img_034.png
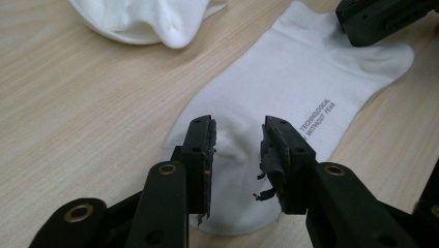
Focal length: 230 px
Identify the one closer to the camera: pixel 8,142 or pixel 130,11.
Pixel 8,142 is in front.

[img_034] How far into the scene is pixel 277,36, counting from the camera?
It's roughly 16.5 cm from the lens.

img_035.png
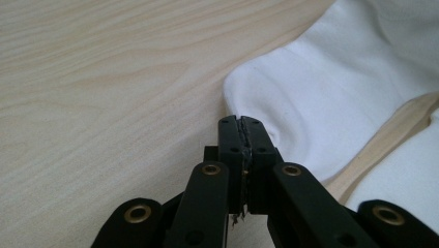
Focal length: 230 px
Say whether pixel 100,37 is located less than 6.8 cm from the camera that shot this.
No

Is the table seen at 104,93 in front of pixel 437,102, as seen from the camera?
Yes

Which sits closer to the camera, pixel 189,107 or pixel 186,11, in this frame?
Closer: pixel 189,107

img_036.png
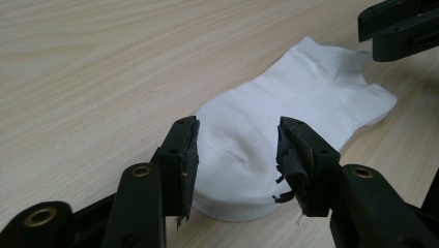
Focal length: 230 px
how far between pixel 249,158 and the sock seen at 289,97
Close to 7.2 cm.

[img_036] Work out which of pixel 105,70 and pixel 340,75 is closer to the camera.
Pixel 105,70 is nearer.

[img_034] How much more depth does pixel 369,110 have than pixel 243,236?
Estimated 3.9 cm.

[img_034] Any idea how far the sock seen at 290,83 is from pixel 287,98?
Somewhere around 1.3 cm.

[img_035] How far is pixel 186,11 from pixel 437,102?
I get 18.8 cm.

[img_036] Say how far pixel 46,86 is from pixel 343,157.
Best guess: 20.9 cm.

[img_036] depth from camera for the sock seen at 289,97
About 17.6 cm.

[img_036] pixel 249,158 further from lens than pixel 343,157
No

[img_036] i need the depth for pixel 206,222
Around 12.2 cm.

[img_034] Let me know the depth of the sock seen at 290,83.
Looks like 14.8 cm.

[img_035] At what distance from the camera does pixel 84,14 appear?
Depth: 15.2 cm.

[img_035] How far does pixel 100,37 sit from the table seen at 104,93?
My estimate is 4.4 cm.

